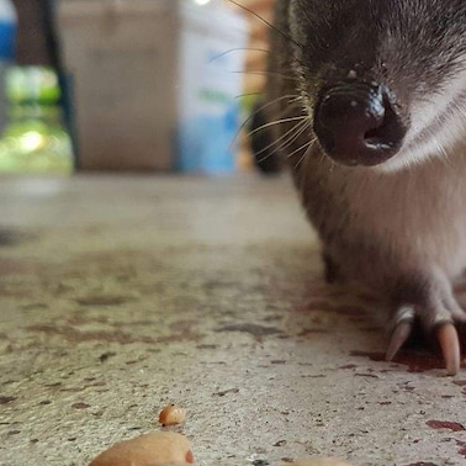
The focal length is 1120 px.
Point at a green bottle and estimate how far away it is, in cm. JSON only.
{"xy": [31, 128], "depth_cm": 176.1}
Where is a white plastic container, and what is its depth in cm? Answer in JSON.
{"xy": [153, 69], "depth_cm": 148.9}
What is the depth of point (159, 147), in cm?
153.3
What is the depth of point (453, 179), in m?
0.581
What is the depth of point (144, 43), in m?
1.488
